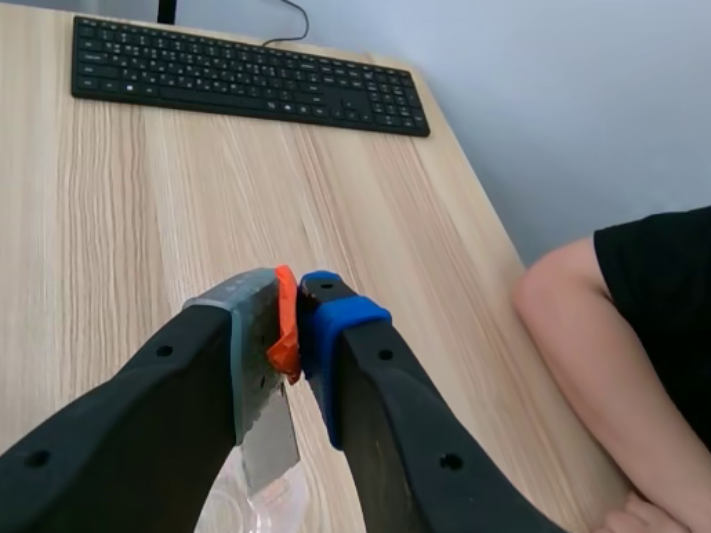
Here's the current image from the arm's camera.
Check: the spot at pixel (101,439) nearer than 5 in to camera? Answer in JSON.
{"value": true}
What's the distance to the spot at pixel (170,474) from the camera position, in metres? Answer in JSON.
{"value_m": 0.083}
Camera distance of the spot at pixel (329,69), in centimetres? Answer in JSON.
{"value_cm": 68.1}
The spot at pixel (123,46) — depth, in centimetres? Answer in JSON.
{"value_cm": 57.4}
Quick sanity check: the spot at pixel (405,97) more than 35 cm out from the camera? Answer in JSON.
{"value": true}
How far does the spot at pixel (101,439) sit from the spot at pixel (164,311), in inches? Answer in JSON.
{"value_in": 15.3}
